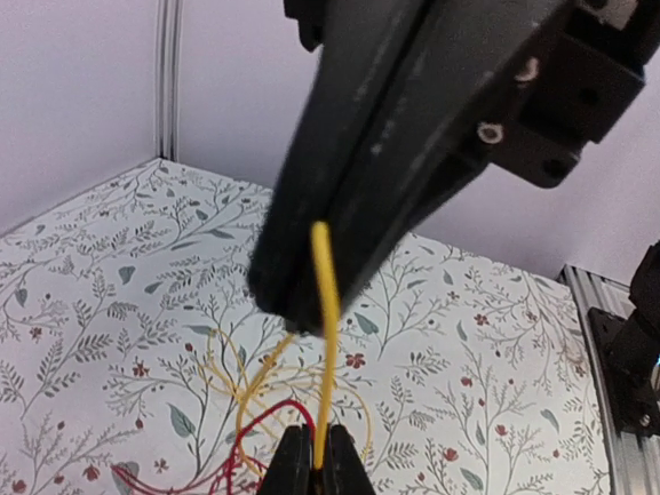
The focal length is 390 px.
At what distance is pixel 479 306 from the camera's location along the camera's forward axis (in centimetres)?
42.3

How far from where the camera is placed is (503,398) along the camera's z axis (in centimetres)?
31.1

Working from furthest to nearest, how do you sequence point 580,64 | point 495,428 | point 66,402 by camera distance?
point 495,428 > point 66,402 > point 580,64

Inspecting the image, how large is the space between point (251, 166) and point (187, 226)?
22.8 cm

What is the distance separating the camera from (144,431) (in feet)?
0.766

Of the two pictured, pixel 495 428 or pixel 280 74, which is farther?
pixel 280 74

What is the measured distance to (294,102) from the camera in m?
0.576

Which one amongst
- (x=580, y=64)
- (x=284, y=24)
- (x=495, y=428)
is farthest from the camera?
(x=284, y=24)

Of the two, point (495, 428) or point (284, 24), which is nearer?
point (495, 428)

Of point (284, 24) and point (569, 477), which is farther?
point (284, 24)

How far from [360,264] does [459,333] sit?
358 mm

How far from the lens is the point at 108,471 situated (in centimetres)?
19.9

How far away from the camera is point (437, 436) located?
0.896ft

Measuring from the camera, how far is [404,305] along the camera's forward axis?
1.332 ft

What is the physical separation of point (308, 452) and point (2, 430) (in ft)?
0.898

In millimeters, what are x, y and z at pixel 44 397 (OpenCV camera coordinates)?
(-218, 117, 228)

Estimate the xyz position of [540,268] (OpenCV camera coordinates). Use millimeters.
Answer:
(341, 34, 569)

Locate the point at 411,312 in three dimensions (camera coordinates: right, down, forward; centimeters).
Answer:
(8.5, 6.8, 39.7)

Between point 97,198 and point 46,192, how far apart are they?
0.276 ft

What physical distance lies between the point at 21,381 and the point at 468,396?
14.84 inches

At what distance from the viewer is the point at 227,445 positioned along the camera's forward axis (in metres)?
0.241

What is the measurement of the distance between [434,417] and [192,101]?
0.618 metres

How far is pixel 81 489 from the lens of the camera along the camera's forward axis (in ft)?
0.598
